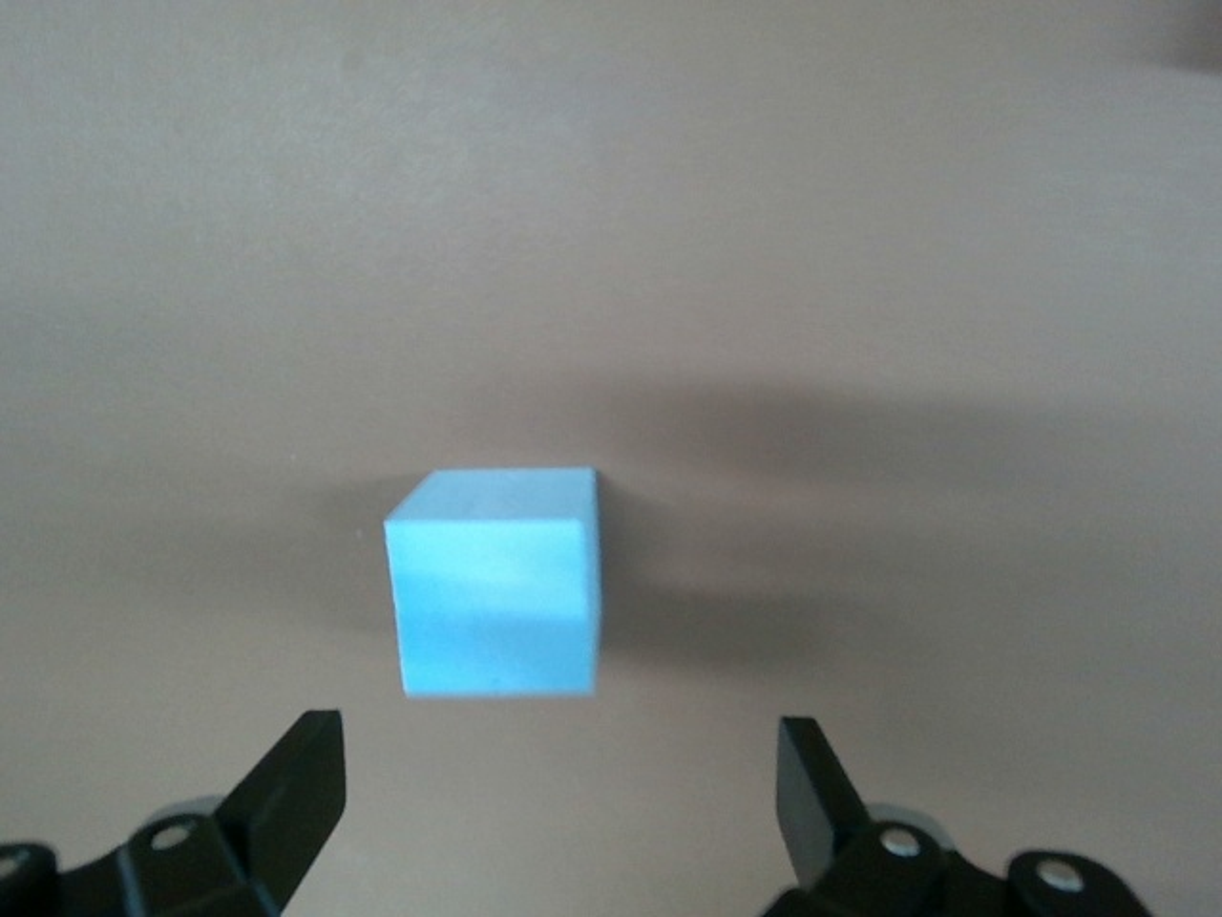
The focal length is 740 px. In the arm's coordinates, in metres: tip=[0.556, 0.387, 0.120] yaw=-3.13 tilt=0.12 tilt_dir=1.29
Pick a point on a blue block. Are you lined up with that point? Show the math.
Blue block: pixel (489, 545)
Going straight down, the gripper lands at: (584, 615)
Gap right in the picture ≈ -0.027 m
Gap up in the picture ≈ 0.023 m
Picture right, in the arm's axes = (cos(yaw), sin(yaw)) = (cos(-3.13), sin(-3.13)) = (-1.000, -0.012)
Picture up, in the arm's axes = (-sin(yaw), cos(yaw)) = (0.012, -1.000)
Move = gap right × picture right + gap up × picture up = -0.027 × (-1.000, -0.012) + 0.023 × (0.012, -1.000) = (0.027, -0.023) m
Goal = tip + move = (0.556, 0.387) + (0.027, -0.023) = (0.583, 0.364) m
Length of the move = √(0.027² + (-0.023)²) = 0.035 m
Lined up (within 0.02 m)? 0.035 ≥ 0.02, so no
